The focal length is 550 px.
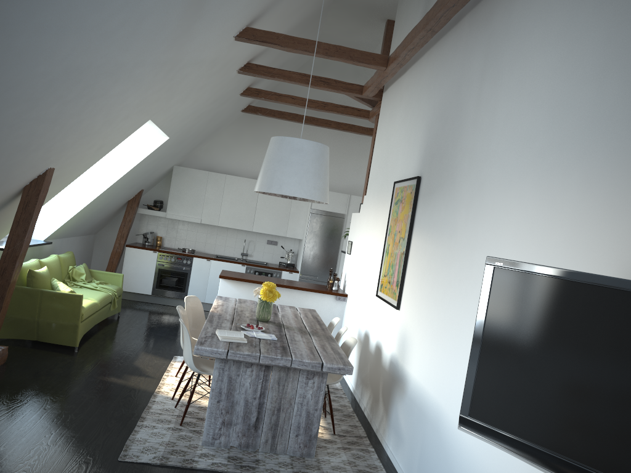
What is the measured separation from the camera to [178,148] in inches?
330

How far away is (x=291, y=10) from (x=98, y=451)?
4.93 meters

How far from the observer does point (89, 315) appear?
240 inches

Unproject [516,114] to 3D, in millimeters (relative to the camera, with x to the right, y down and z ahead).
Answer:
(1155, -704, 3146)

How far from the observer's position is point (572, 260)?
238cm

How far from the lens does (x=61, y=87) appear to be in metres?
3.76

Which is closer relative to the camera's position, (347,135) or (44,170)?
(44,170)

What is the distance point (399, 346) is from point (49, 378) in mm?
3119

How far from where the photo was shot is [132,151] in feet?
24.1

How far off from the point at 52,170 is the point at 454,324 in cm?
385

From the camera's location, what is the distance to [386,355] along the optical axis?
16.3 ft

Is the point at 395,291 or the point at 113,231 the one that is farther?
the point at 113,231

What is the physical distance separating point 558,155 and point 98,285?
252 inches

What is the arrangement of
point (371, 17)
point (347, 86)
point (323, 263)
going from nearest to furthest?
point (347, 86), point (371, 17), point (323, 263)

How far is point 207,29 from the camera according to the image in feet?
15.8

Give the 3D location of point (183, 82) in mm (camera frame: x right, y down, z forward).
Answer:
(-1370, -1600, 5664)

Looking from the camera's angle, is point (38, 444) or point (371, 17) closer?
point (38, 444)

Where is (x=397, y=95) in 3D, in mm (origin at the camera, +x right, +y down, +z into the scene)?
(928, -1588, 6161)

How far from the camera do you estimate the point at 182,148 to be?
860 cm

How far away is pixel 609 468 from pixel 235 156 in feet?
29.3

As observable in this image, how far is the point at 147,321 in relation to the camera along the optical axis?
25.6ft

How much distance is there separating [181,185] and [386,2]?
4.50 m

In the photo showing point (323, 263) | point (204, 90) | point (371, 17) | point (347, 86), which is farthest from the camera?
point (323, 263)
